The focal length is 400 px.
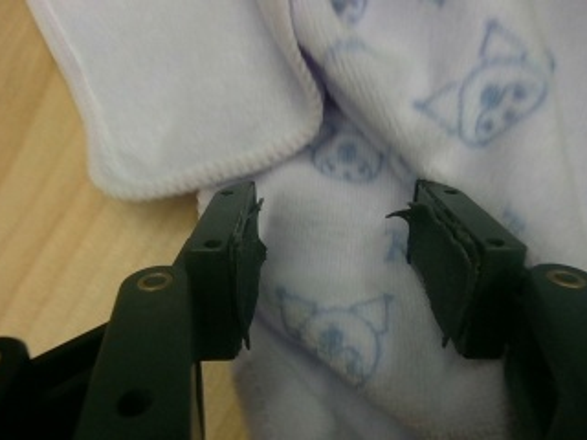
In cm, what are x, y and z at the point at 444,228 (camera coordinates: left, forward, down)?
(-2.9, 7.6, 0.2)

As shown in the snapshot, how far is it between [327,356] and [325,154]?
49 millimetres

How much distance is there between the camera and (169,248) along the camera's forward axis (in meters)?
0.116

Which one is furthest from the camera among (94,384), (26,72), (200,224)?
(26,72)

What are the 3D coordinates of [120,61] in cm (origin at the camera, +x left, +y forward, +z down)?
(5.8, 13.4, -5.3)

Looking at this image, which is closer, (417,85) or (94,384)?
(94,384)

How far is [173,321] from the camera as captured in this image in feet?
0.200

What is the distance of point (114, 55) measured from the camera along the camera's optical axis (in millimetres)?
134

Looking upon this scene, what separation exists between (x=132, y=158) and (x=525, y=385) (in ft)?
0.356

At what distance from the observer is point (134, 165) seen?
113mm

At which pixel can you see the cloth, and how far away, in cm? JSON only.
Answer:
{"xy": [485, 101], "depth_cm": 8.2}

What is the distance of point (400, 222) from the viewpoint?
3.72 inches

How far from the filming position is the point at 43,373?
0.200 ft

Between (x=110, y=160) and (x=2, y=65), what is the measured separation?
0.065 m

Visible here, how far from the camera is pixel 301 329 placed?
8.5cm

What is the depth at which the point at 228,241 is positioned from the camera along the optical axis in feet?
0.239

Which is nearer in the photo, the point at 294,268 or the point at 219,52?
the point at 294,268

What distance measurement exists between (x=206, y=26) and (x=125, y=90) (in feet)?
0.109
